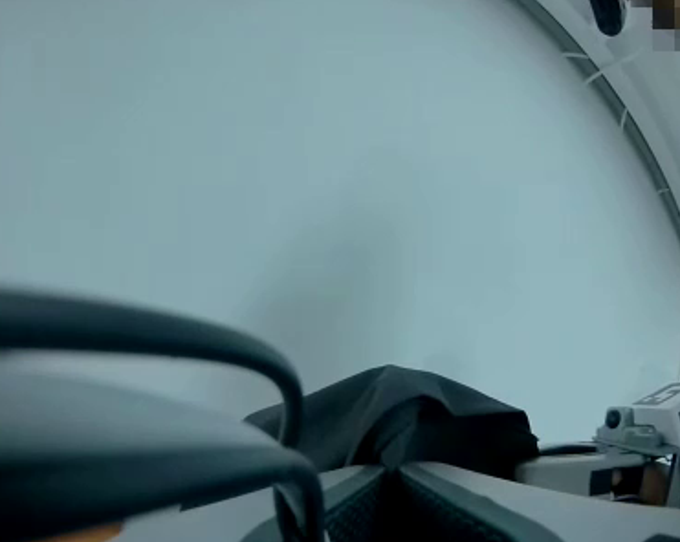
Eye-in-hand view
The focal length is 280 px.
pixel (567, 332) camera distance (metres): 0.64
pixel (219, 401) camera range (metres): 0.39
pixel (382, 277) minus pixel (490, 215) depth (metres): -0.10
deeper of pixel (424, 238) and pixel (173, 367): pixel (424, 238)
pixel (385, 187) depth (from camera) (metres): 0.54
